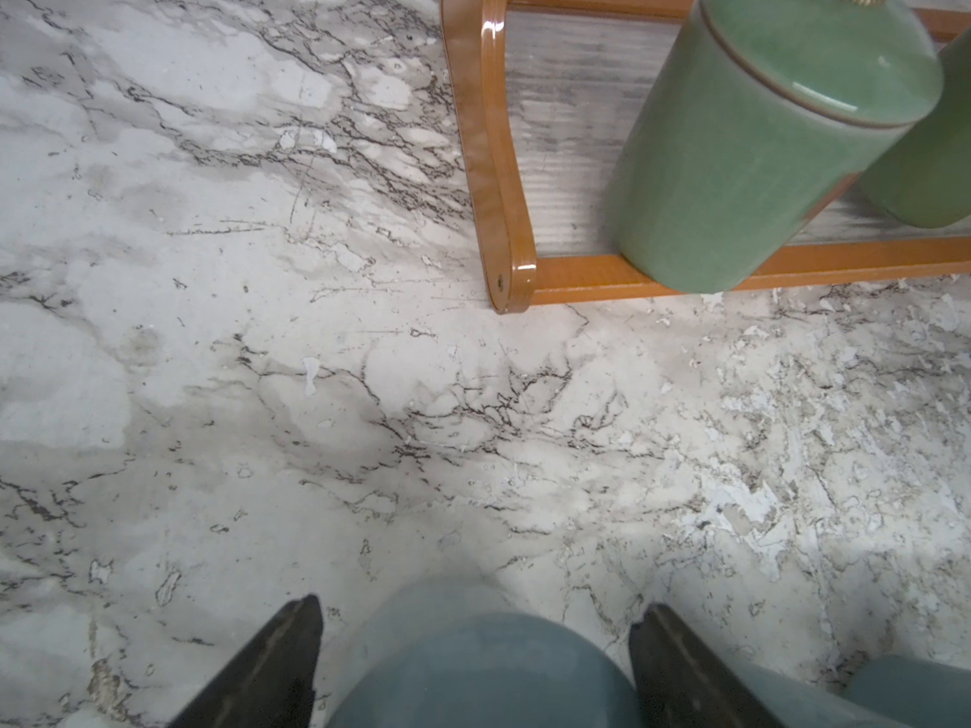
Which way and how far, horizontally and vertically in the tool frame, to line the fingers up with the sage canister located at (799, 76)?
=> 0.088 m right; 0.102 m up.
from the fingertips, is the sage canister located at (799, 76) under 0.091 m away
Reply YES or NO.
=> NO.
